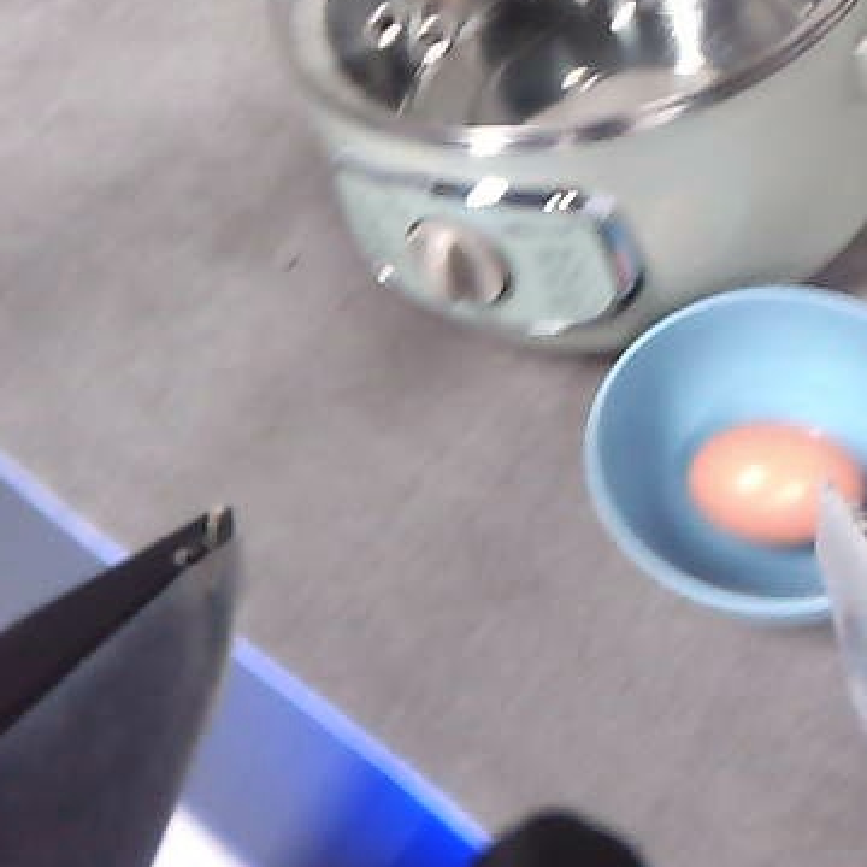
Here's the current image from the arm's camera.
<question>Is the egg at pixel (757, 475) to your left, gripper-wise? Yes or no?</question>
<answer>No</answer>
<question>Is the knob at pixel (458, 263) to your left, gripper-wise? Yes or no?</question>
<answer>Yes</answer>
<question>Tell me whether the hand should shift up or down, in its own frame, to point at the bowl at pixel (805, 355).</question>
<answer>Move down.</answer>
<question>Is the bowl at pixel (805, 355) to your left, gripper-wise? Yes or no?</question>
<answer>No</answer>
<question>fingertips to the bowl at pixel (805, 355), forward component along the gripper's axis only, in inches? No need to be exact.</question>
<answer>Approximately 10 inches.</answer>
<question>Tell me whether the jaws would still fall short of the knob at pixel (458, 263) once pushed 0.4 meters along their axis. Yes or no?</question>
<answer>No</answer>
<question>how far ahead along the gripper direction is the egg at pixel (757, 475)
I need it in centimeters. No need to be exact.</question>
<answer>21 centimeters ahead.</answer>
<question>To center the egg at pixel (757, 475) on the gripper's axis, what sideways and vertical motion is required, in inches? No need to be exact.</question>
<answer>You'd move 3 inches right and 4 inches down.</answer>
